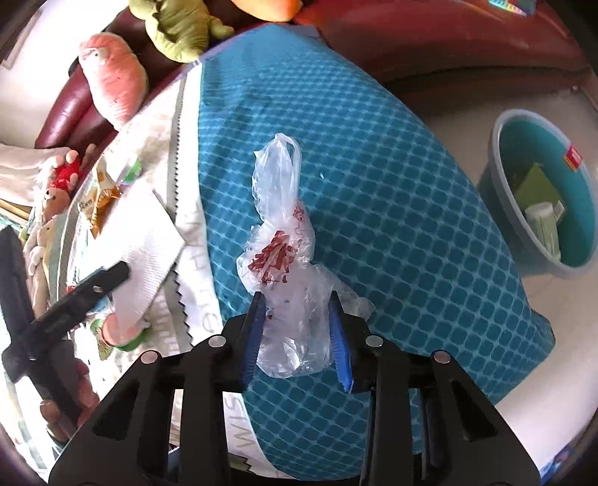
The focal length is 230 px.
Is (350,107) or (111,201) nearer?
(350,107)

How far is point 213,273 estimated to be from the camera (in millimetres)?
176

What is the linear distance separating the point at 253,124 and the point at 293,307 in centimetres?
18.9

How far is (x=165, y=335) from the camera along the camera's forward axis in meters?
0.180

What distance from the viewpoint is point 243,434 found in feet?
0.418

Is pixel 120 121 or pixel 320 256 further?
pixel 120 121

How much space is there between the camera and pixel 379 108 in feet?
0.549

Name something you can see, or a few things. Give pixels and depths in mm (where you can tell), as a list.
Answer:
- clear plastic bag (284,254)
- teal cloth (392,187): 145 mm
- bin (501,176)

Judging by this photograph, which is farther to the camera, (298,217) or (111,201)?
(111,201)

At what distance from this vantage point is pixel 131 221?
257 millimetres

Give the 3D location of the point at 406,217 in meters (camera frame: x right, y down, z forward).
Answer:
(0.072, -0.015, 0.137)

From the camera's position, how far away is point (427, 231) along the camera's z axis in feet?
0.425

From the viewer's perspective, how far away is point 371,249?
5.50 inches

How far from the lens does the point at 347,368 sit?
0.067 m

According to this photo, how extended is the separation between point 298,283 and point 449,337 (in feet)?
0.328

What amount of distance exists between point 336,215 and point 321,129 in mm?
84

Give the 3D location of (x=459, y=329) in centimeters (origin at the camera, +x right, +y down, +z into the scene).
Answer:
(10.1, 5.4, 10.7)

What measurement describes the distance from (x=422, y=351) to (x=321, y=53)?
1.065ft
